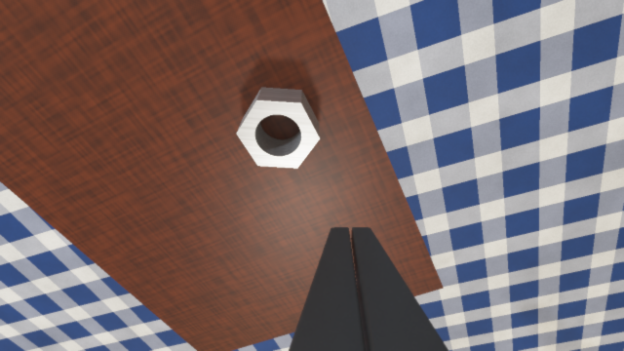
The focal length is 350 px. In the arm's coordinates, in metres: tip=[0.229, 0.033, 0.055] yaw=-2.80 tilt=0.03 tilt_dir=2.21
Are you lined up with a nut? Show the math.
Nut: pixel (274, 147)
Spot straight below the gripper: (331, 101)
Offset right in the picture ~ -0.033 m
Offset up in the picture ~ -0.023 m
Picture right, in the arm's axes = (cos(yaw), sin(yaw)) = (cos(-2.80), sin(-2.80)) = (-0.942, -0.335)
Picture up, in the arm's axes = (-sin(yaw), cos(yaw)) = (0.335, -0.942)
Move = offset right * picture right + offset up * picture up = -0.033 * (-0.942, -0.335) + (-0.023) * (0.335, -0.942) = (0.023, 0.033) m
New position = tip + move = (0.229, 0.033) + (0.023, 0.033) = (0.252, 0.066) m
Distance to move = sqrt(0.023**2 + 0.033**2) = 0.040 m
Lined up (within 0.02 m)? 0.040 >= 0.02, so no
